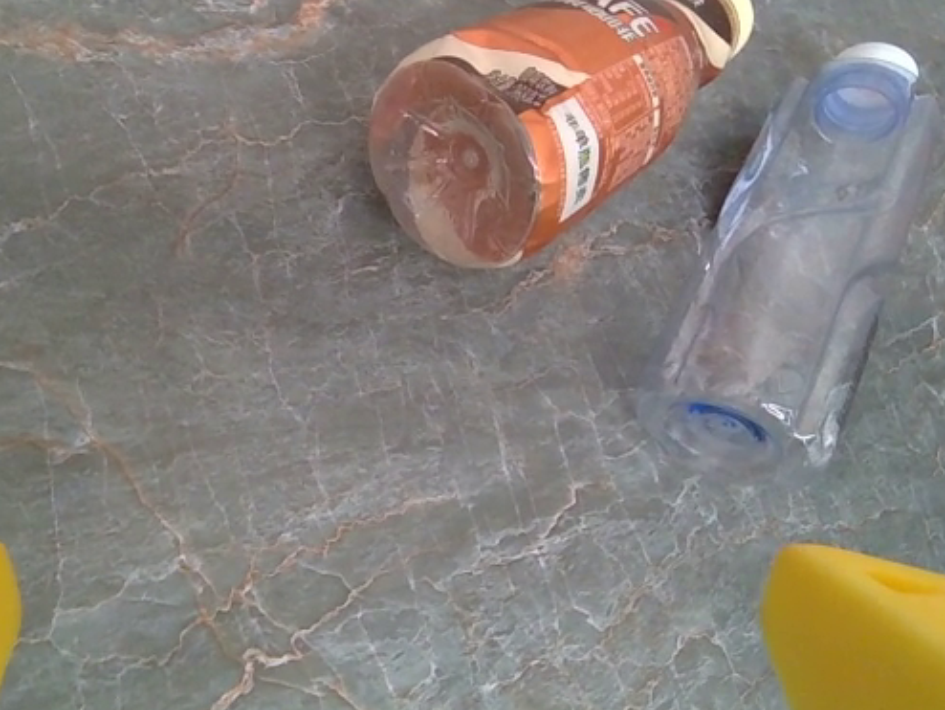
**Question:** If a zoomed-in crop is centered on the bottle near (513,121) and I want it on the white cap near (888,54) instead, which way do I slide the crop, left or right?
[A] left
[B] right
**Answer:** B

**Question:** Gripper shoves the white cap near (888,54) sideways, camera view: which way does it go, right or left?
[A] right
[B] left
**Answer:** A

